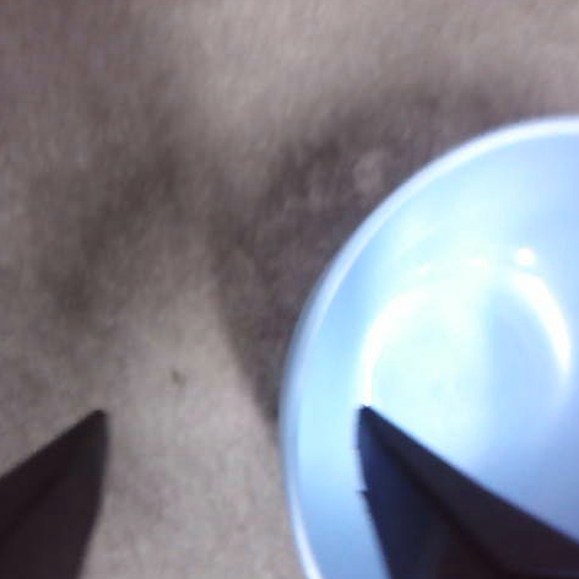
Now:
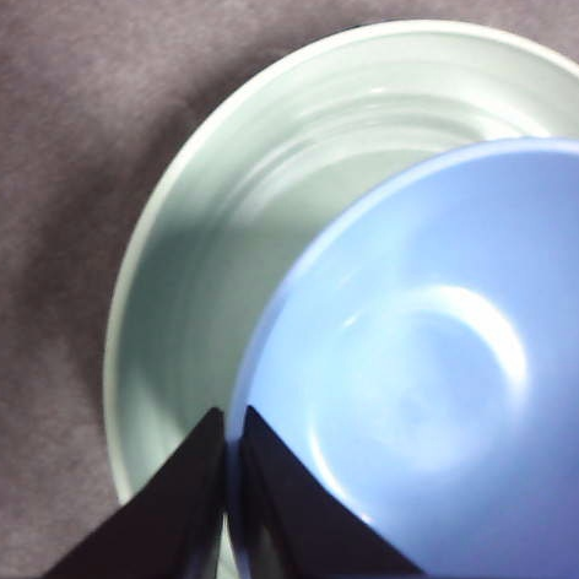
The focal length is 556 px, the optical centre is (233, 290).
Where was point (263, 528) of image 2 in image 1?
on the gripper
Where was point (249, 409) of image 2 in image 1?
on the gripper
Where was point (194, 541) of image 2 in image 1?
on the gripper
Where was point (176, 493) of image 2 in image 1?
on the gripper
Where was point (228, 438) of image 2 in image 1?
on the gripper
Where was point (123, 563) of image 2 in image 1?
on the gripper
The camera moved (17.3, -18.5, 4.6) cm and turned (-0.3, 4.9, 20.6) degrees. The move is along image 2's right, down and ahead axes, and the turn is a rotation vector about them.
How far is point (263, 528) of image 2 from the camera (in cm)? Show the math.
In image 1: it moves with the camera, so can't triangulate
Estimated depth ~ 8.5 cm
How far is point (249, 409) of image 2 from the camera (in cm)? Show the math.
In image 1: it moves with the camera, so can't triangulate
Estimated depth ~ 11.6 cm
